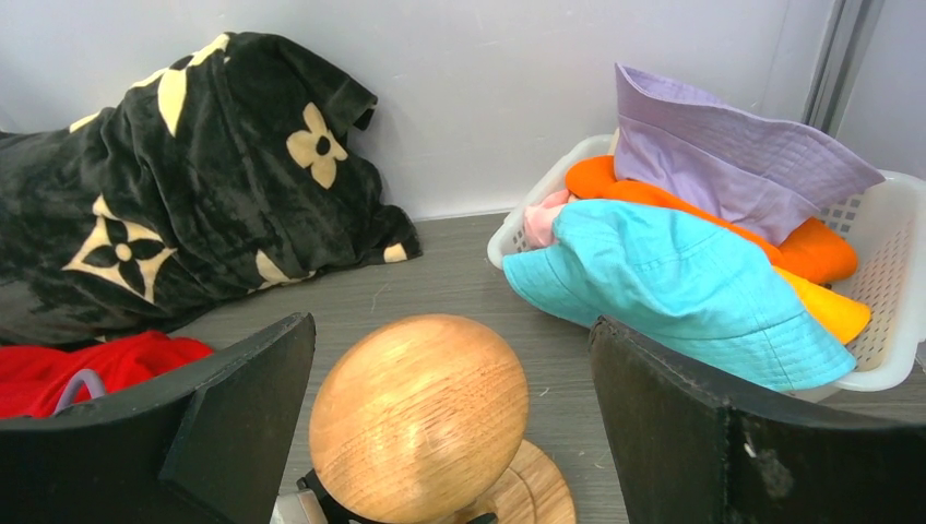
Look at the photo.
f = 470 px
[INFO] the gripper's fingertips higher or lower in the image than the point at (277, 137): lower
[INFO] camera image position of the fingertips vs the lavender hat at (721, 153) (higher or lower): lower
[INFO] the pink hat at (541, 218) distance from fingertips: 360 millimetres
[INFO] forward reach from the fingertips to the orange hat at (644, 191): 256 millimetres
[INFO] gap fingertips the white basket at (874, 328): 401 millimetres
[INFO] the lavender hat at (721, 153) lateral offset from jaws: right 232 millimetres
